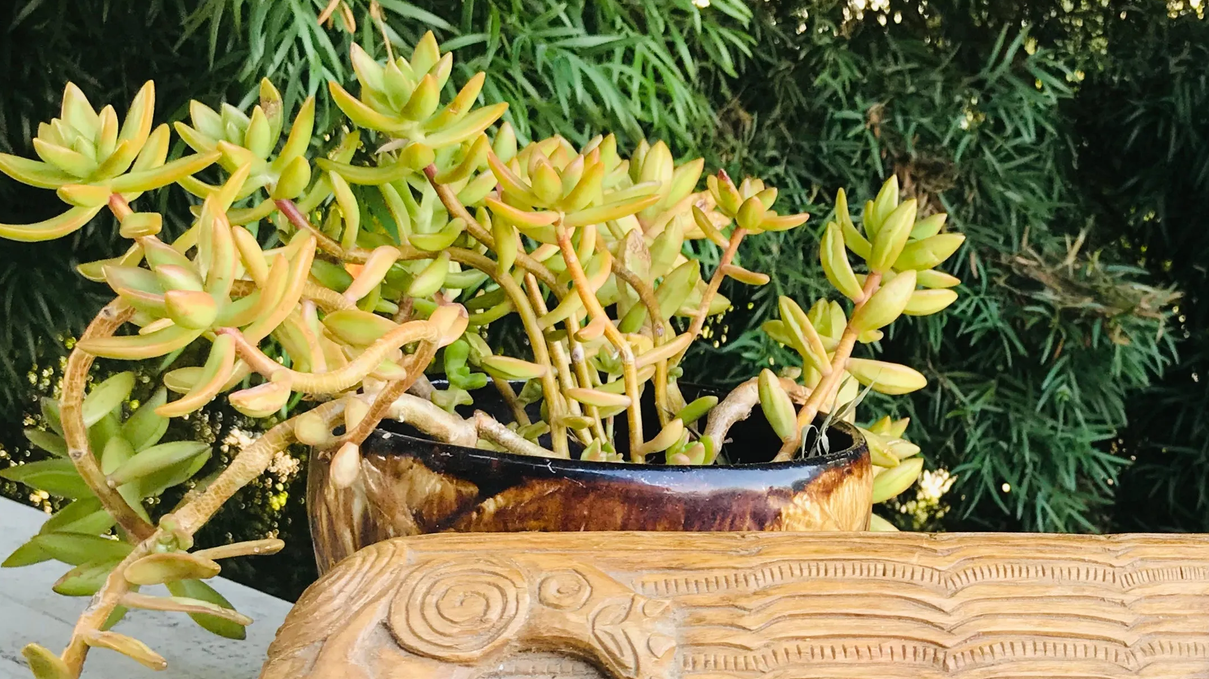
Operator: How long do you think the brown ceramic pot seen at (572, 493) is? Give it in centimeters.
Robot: My estimate is 16 cm.
